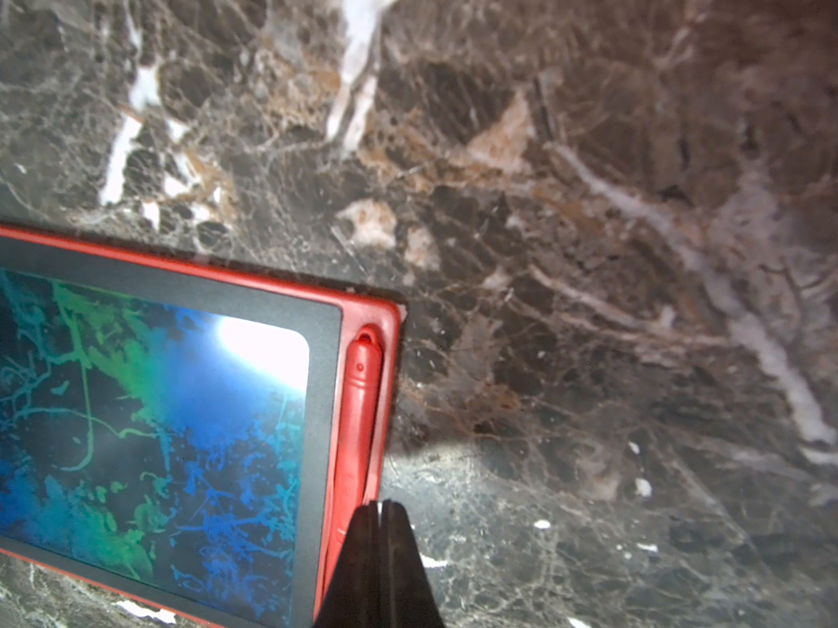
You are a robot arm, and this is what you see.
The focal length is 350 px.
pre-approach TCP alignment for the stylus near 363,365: Left by 0 cm and up by 4 cm.
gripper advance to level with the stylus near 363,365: 2 cm.
